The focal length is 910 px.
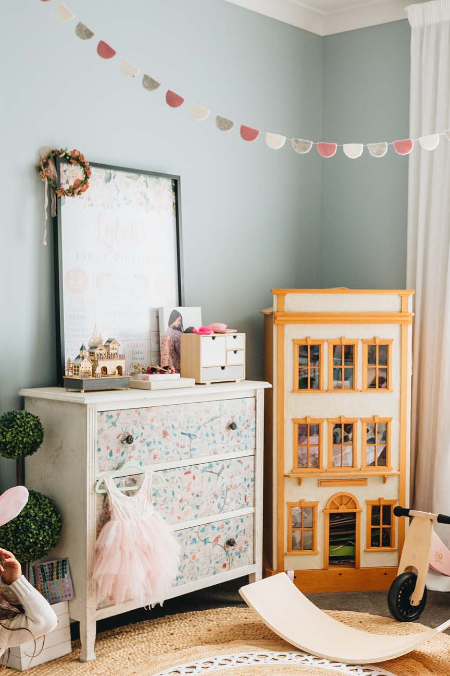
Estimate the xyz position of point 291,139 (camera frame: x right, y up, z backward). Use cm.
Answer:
(34, 100, -457)

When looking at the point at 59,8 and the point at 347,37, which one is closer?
the point at 59,8

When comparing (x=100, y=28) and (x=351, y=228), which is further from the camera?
(x=351, y=228)

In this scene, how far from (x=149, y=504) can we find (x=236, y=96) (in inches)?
79.0

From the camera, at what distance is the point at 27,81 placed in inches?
136

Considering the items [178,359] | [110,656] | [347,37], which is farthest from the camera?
[347,37]

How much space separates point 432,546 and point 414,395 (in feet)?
2.48

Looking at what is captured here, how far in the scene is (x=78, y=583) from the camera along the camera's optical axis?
3189mm

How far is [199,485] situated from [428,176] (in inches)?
70.7

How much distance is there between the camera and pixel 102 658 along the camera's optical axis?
3.21m

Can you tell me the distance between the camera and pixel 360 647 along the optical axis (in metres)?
3.17

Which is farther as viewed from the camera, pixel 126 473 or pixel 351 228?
pixel 351 228

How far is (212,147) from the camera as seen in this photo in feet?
13.7

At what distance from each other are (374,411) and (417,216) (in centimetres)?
96

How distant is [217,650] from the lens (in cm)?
324

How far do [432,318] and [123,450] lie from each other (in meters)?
1.67

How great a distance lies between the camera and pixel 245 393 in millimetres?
3734

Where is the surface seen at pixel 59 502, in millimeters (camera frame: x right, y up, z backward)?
(-582, -581, -3260)

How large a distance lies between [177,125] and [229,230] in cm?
54

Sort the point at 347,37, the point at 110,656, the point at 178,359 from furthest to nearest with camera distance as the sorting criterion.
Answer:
1. the point at 347,37
2. the point at 178,359
3. the point at 110,656

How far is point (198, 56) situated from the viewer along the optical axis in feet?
13.4

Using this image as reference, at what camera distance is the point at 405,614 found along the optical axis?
3539 millimetres

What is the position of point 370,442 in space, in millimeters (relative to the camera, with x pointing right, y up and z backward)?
(645, -462, -3986)
